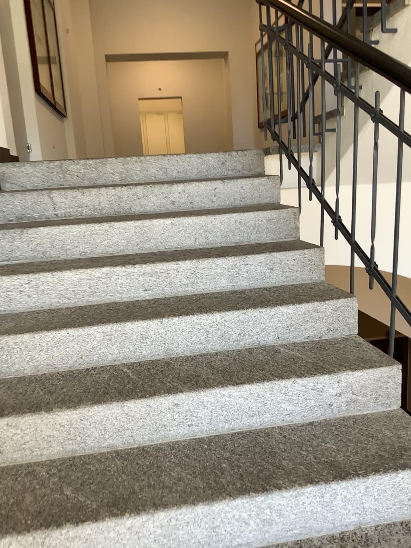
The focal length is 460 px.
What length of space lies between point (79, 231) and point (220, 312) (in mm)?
873

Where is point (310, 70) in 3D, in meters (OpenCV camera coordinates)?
(0.49, -0.91, 2.11)

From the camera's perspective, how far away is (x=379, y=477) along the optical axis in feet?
4.00

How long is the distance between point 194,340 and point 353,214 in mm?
907

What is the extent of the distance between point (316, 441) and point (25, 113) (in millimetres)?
3216

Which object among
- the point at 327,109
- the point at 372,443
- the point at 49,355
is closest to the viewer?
the point at 372,443

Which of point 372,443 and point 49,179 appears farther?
point 49,179

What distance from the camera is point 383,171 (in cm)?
231

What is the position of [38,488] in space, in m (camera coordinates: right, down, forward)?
(-0.45, 0.60, 1.24)

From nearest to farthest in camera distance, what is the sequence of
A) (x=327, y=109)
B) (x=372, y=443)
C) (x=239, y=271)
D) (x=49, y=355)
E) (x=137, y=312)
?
(x=372, y=443) → (x=49, y=355) → (x=137, y=312) → (x=239, y=271) → (x=327, y=109)

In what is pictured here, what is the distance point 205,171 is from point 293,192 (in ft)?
1.73

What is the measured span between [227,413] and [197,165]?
167cm

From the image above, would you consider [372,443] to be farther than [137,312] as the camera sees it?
No

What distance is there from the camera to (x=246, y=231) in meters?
2.25

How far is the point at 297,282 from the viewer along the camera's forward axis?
78.4 inches

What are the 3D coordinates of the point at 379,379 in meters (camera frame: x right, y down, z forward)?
(0.58, 0.37, 1.51)

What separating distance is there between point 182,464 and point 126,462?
17cm

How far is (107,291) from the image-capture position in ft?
6.26

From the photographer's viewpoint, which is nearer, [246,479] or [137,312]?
[246,479]

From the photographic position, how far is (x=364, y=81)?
2.07m

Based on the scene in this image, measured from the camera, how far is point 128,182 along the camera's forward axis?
8.54 feet

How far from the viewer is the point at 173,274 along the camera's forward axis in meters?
1.95

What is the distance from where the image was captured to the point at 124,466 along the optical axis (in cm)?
131
